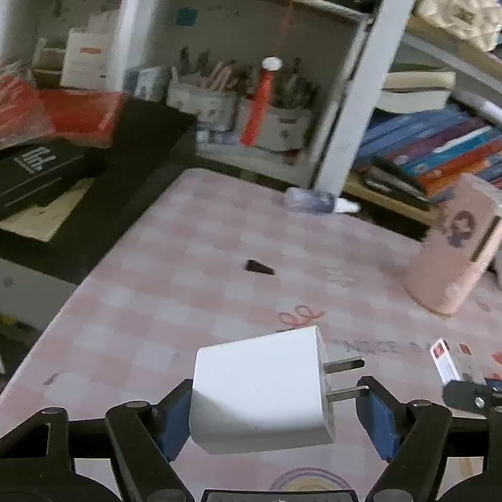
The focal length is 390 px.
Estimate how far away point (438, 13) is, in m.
0.412
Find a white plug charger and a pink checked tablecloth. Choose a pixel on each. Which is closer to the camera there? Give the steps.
White plug charger: pixel (262, 393), depth ≈ 12.4 cm
Pink checked tablecloth: pixel (202, 267), depth ≈ 39.3 cm
Comparison: 12.4 < 39.3
Answer: white plug charger
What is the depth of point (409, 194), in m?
0.626
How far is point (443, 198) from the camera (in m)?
0.657
